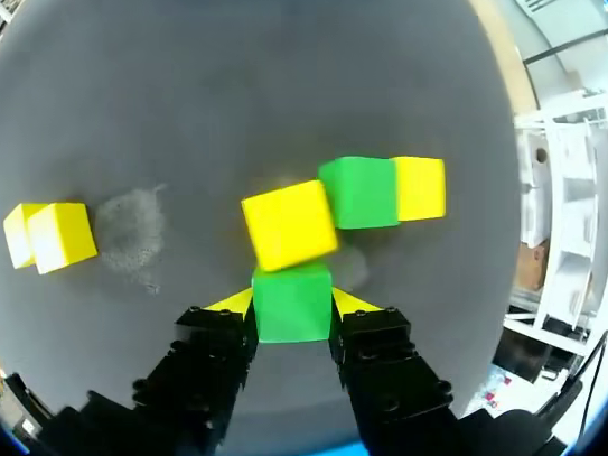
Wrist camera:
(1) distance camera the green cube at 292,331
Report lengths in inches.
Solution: 3.4
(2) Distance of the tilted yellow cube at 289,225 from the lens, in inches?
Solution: 3.5
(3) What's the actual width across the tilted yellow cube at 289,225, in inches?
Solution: 1.3
